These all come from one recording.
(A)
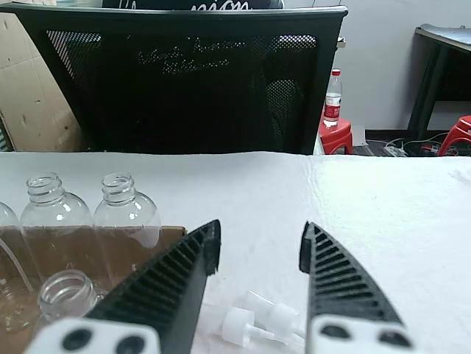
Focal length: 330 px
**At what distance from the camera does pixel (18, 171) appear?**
46.2 centimeters.

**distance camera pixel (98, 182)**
43.7 centimeters.

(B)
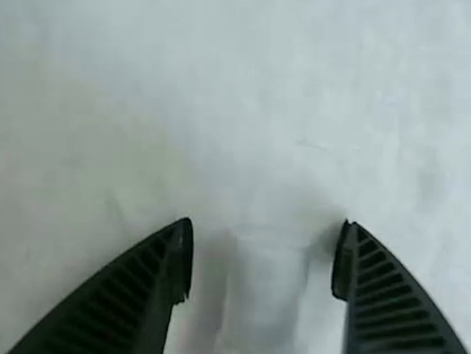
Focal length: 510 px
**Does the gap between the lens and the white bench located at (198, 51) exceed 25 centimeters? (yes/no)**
No.

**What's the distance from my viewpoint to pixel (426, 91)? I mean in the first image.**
200.5 centimeters.

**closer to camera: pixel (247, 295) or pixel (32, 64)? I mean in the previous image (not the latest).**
Pixel (247, 295).

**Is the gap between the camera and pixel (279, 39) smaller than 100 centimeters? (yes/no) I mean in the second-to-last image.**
Yes.

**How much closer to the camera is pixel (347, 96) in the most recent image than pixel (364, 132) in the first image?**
205.2 centimeters.

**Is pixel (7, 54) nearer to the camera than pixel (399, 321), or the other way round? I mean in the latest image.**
Pixel (399, 321).

